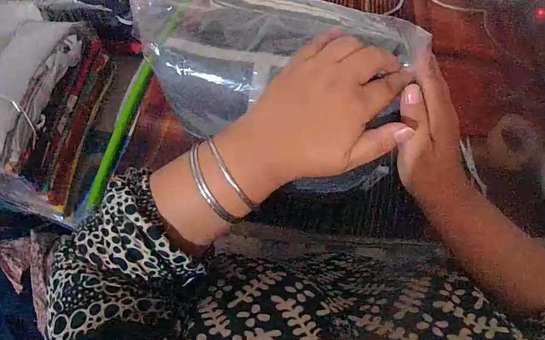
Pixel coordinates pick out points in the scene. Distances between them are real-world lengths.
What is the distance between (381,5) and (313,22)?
0.507 meters

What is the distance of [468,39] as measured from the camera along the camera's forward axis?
0.655m

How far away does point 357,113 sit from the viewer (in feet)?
0.840

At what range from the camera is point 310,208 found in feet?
1.814

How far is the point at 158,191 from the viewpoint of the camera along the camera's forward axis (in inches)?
11.32

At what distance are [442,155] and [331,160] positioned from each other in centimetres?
9.8

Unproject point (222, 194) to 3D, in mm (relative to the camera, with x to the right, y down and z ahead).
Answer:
(-37, 18, 271)

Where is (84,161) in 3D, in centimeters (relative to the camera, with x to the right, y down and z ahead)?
(-34.6, -0.3, 61.3)

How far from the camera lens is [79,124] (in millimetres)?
576

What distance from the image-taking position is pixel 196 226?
28.5 cm

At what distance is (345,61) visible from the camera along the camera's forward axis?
257 millimetres

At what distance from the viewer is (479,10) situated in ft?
2.307

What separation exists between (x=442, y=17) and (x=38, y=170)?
84.2 centimetres

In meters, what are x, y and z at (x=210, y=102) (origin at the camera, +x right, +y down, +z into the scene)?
(-0.057, -0.059, 0.324)

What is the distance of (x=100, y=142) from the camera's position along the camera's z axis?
0.646 meters
